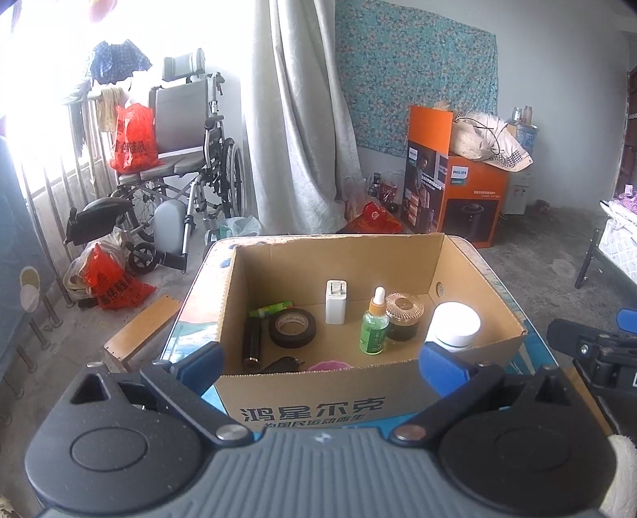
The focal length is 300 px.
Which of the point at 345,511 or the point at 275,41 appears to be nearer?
the point at 345,511

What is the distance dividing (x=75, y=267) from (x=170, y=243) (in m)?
0.658

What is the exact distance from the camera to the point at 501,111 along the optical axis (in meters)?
1.750

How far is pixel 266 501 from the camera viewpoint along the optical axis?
0.038 meters

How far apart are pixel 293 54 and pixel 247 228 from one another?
2.674 ft

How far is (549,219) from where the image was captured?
1.982m

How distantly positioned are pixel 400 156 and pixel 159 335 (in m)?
1.802

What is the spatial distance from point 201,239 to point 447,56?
198.2 centimetres

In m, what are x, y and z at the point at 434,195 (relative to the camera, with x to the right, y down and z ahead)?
(0.588, -0.328, 1.438)

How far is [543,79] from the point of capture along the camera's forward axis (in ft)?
5.184

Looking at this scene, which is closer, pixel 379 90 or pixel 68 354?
pixel 68 354

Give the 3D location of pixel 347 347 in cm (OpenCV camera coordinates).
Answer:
(4.0, 12.0, 39.7)

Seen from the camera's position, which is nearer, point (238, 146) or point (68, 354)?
point (68, 354)

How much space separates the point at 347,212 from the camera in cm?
164.7

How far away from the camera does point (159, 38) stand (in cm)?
133.0

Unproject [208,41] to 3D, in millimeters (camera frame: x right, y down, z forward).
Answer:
(-669, -1339, 1404)

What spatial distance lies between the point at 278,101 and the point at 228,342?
1.160 metres

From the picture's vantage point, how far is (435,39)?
1.516 m

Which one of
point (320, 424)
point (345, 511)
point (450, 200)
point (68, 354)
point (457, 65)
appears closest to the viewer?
point (345, 511)

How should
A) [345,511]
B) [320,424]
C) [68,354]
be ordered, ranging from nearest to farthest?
[345,511] < [320,424] < [68,354]

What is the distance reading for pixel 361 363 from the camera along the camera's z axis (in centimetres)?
37.5

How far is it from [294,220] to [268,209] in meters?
0.159

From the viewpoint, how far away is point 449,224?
4.766ft
